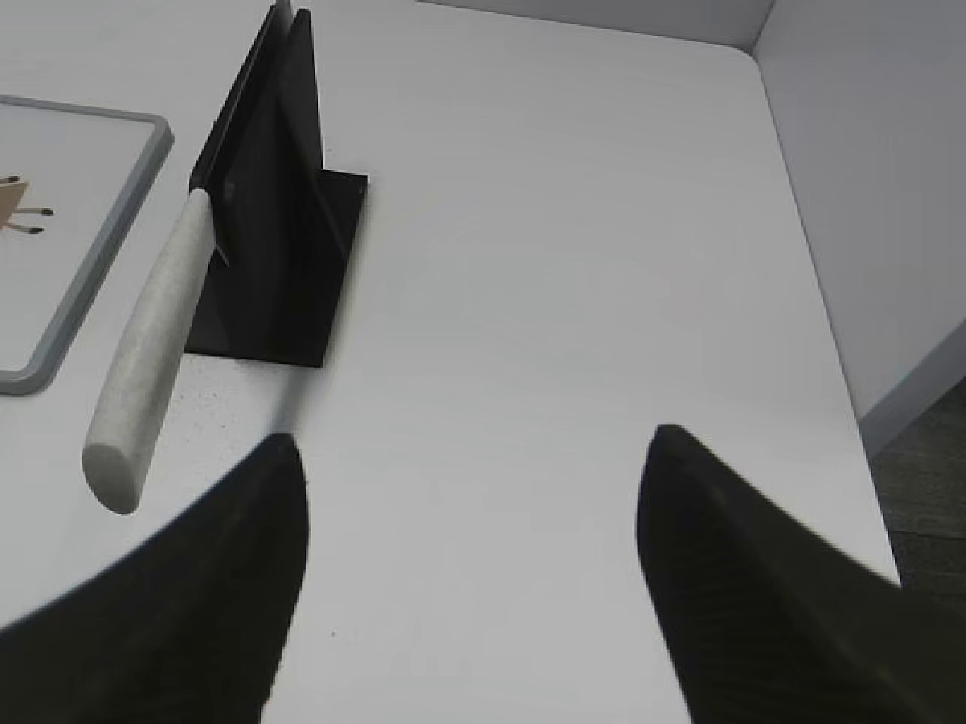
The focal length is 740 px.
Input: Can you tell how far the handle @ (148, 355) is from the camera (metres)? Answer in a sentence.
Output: The range from the camera to the handle @ (148, 355) is 0.266 m.
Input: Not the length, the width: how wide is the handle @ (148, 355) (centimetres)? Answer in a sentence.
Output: From the image, the width of the handle @ (148, 355) is estimated at 2.2 cm.
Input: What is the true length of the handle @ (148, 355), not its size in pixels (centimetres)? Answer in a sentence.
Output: The length of the handle @ (148, 355) is about 13.1 cm.
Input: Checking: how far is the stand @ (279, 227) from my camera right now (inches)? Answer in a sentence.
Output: The stand @ (279, 227) has a depth from the camera of 15.7 in.
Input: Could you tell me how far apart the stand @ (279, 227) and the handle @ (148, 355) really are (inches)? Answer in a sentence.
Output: As the crow flies, the stand @ (279, 227) to the handle @ (148, 355) is 5.9 in.
